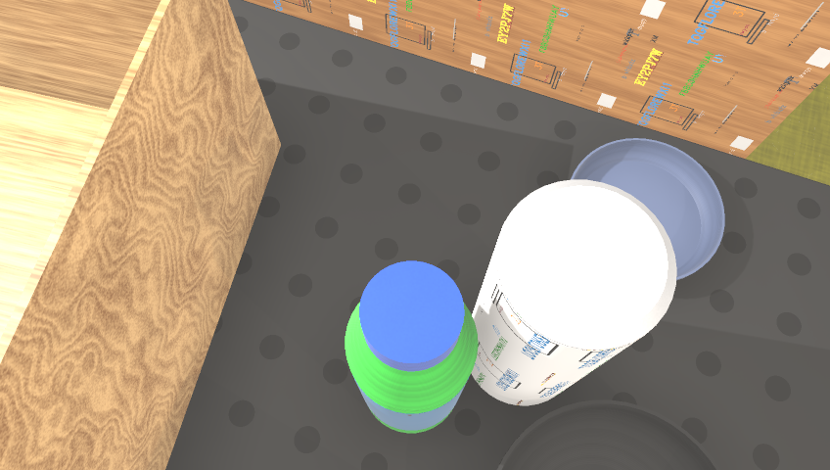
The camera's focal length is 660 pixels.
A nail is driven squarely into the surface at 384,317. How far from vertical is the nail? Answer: Around 0°
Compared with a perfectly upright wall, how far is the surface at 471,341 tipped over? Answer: Around 20°
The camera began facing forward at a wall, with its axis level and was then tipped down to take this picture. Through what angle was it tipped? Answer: Around 69°
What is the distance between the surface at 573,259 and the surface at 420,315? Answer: Around 0.05 metres
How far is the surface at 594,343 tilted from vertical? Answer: Around 45°
